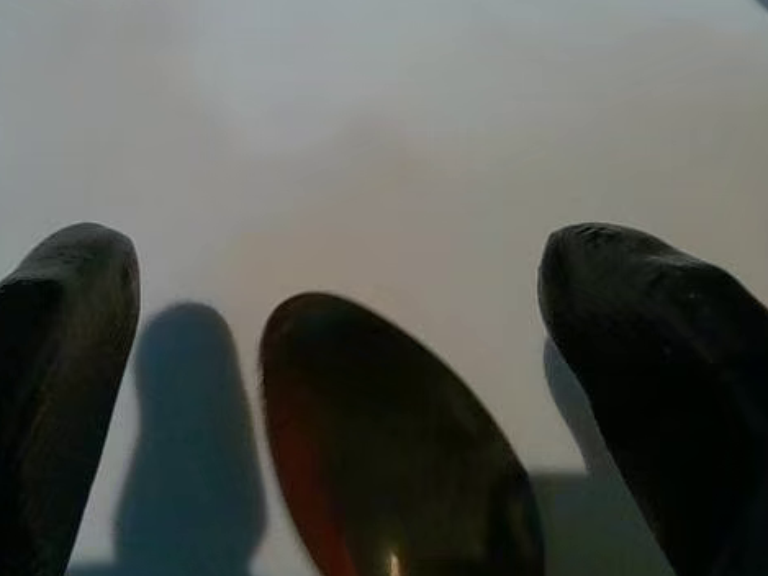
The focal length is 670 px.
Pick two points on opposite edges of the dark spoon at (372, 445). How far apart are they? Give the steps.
True size ≈ 4.1 cm
Edge pixels: (269, 445), (511, 445)
Apparent size = 511 − 269 = 242 px
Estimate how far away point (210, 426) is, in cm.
11.7
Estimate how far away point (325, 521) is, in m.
0.10
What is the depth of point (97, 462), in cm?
8.5
